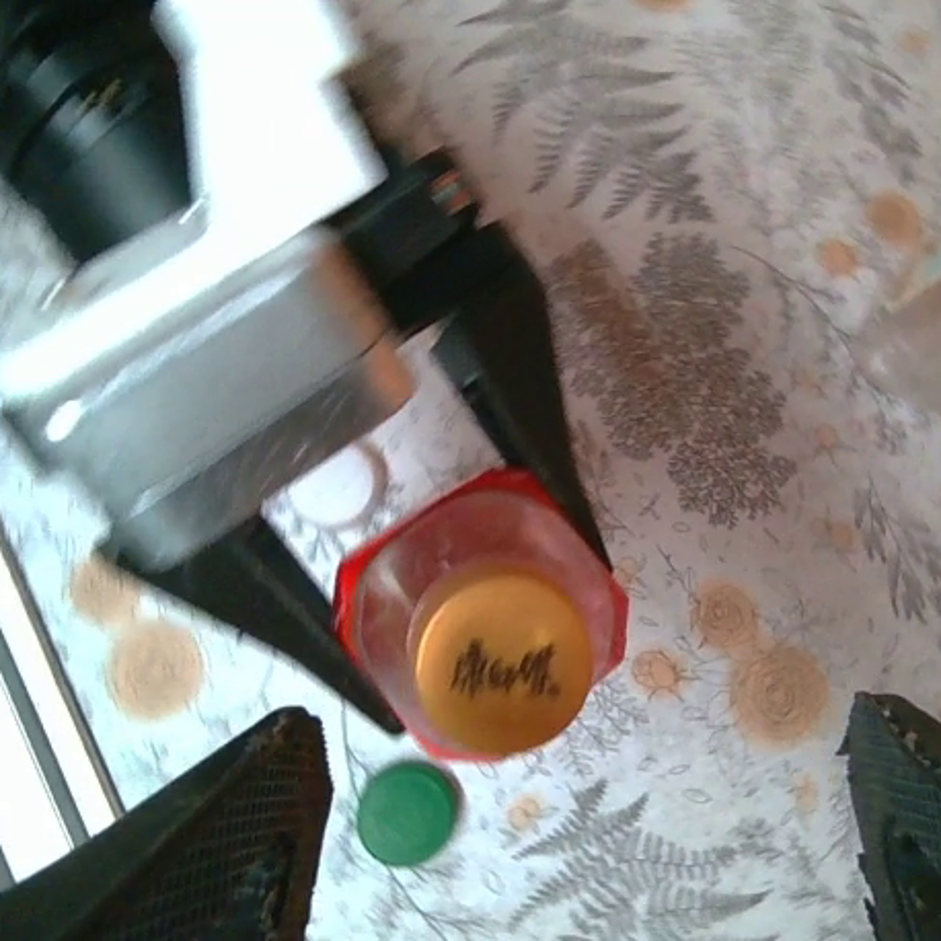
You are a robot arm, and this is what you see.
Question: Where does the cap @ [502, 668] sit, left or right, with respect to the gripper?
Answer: left

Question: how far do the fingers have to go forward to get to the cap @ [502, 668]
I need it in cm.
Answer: ~3 cm

